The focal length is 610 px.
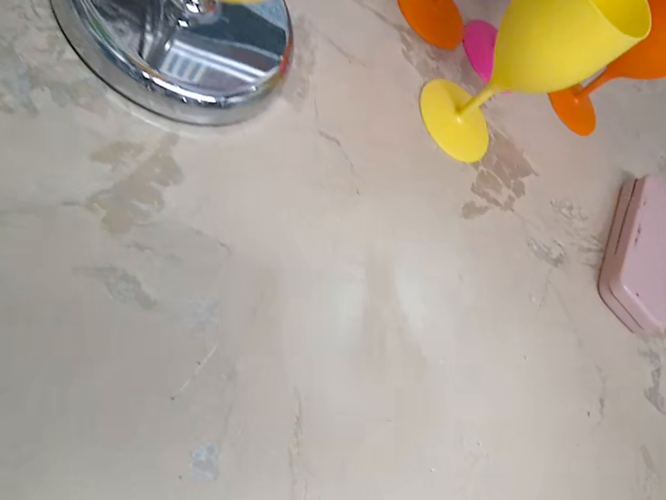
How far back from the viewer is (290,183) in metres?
0.42

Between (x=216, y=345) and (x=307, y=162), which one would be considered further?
(x=307, y=162)

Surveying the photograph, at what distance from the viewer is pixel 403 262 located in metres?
0.44

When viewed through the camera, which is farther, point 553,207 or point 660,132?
point 660,132

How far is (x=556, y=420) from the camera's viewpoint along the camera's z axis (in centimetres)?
45.4

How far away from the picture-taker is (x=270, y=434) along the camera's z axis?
1.139 ft

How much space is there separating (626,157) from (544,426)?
34.7 centimetres

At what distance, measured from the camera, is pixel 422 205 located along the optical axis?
468 millimetres

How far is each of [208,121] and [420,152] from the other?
0.562 feet

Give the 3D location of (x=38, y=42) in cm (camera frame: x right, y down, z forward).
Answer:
(-15.7, -10.6, 37.1)

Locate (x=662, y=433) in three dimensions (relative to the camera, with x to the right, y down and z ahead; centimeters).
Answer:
(30.1, 15.7, 51.4)

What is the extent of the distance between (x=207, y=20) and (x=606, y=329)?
0.40 metres

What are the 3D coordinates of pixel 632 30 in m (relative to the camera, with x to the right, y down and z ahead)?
(0.209, -0.142, 0.405)

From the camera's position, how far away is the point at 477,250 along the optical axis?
0.48 metres

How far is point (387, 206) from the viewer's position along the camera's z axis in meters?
0.45

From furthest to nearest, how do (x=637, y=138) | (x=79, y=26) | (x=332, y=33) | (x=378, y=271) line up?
(x=637, y=138)
(x=332, y=33)
(x=378, y=271)
(x=79, y=26)

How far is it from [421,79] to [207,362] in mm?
298

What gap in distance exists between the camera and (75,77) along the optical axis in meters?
0.37

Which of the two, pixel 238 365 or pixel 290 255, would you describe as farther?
pixel 290 255

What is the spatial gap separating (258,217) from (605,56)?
0.810ft

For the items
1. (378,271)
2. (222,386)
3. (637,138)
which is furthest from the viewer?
(637,138)

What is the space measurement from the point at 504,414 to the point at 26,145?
13.18 inches

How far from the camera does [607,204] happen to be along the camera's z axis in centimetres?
59.9
